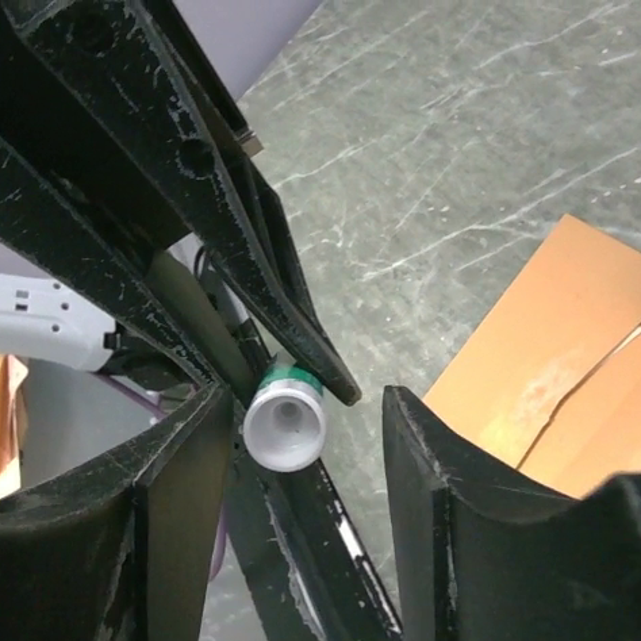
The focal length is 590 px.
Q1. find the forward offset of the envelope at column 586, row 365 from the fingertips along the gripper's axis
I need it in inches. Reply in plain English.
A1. The gripper's remaining advance to be level with the envelope at column 586, row 365 is 5.8 inches.

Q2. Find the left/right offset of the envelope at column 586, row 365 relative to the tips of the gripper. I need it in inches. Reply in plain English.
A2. Measured left/right from the fingertips, the envelope at column 586, row 365 sits 6.9 inches to the right.

